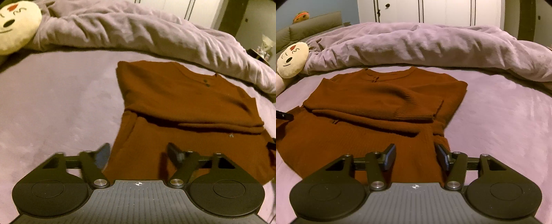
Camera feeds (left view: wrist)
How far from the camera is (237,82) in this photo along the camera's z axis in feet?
1.46

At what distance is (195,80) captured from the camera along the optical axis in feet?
1.10

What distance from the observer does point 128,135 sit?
0.18 metres

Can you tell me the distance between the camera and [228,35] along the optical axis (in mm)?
653

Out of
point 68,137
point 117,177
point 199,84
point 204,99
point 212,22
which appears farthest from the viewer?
point 212,22

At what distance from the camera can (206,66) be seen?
17.05 inches

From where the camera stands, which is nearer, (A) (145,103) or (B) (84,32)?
(A) (145,103)

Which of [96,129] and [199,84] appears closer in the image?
[96,129]

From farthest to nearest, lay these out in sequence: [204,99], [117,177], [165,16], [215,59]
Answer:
[165,16]
[215,59]
[204,99]
[117,177]

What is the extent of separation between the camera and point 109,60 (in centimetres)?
34.2

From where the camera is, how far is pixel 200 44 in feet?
1.27

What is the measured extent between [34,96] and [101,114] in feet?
0.54

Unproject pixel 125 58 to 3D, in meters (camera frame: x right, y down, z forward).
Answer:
(-0.042, -0.167, 0.365)

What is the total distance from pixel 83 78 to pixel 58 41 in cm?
23.0

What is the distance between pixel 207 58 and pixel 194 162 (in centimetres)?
47.1

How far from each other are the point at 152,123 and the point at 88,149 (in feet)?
0.35

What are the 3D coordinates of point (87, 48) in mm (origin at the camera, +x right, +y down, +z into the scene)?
(-177, -227, 382)

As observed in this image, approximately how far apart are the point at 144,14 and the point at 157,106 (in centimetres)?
57.2

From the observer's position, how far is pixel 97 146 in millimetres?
174

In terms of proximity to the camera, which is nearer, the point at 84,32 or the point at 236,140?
the point at 236,140

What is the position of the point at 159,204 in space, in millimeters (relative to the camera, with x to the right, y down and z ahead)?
(9, 40, 46)

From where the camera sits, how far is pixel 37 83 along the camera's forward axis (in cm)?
23.1

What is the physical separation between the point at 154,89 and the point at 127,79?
0.06m
